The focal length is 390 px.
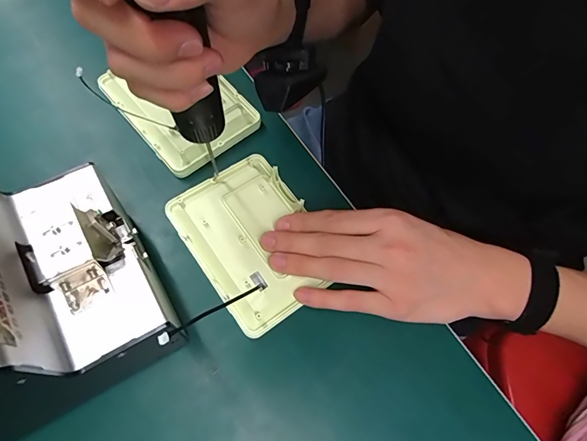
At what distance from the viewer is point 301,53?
0.291 metres

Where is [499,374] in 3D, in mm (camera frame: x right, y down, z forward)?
(317, 237, 597)

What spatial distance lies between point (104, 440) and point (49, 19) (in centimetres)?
41.3

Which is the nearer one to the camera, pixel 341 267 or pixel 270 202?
pixel 341 267

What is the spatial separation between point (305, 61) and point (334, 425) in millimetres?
269

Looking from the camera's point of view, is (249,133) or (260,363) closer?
(260,363)

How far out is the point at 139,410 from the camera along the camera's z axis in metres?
0.273

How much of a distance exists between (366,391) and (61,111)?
367mm

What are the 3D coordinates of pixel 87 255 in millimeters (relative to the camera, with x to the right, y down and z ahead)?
(-113, 20, 214)

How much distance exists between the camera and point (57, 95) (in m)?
0.378

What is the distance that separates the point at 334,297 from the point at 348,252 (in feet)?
0.119

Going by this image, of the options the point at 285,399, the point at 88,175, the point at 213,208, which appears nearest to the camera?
the point at 88,175

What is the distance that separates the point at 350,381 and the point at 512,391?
16.88 inches

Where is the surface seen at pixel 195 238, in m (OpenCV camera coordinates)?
(-0.079, 0.015, 0.315)

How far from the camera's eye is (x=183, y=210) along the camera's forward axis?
12.76 inches

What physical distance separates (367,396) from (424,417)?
4.4 cm

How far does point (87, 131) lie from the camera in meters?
0.362

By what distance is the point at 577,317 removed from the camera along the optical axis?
31.8 cm

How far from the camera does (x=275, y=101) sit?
299 millimetres

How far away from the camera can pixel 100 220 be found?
0.242 m

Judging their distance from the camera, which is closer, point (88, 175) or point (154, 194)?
point (88, 175)

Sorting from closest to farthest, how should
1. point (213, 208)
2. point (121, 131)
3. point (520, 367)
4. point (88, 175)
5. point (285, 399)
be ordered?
point (88, 175) < point (285, 399) < point (213, 208) < point (121, 131) < point (520, 367)

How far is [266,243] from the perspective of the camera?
0.309 m
